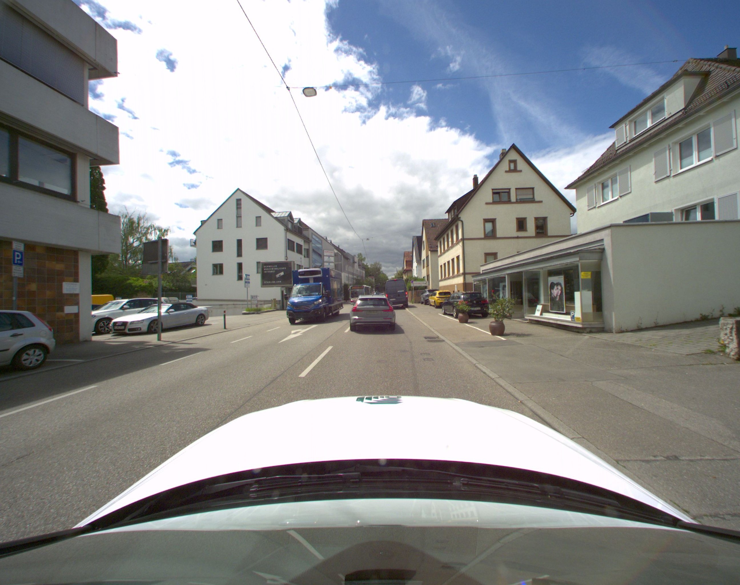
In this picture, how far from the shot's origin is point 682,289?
790cm

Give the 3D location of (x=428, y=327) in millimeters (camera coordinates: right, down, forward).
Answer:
(2325, 1589, 12101)

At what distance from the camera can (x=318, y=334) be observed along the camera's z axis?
1061 cm

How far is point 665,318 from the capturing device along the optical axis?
25.9ft

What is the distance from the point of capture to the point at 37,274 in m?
9.25

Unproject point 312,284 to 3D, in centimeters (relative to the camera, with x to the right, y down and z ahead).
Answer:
(-371, -35, 1643)

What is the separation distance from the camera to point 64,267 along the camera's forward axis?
998 centimetres

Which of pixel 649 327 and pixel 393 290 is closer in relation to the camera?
pixel 649 327

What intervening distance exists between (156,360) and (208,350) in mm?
1290

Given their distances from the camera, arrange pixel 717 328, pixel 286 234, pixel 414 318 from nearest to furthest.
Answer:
pixel 717 328, pixel 414 318, pixel 286 234

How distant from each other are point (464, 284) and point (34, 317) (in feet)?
75.0

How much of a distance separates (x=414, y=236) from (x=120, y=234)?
52801 mm

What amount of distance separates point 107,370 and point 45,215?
695 centimetres

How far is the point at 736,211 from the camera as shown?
9.70 m

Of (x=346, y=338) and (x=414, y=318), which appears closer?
(x=346, y=338)

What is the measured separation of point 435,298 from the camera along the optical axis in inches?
923

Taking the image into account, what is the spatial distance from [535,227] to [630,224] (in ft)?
54.7

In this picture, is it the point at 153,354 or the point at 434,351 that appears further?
the point at 153,354

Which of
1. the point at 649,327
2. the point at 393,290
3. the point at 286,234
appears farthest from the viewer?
the point at 286,234

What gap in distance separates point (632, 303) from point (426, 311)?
45.3ft

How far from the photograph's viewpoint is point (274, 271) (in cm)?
3075

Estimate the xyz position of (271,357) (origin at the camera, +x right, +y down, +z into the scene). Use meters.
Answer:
(-2.56, 1.61, 6.80)

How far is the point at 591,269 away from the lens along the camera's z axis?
8.34 metres
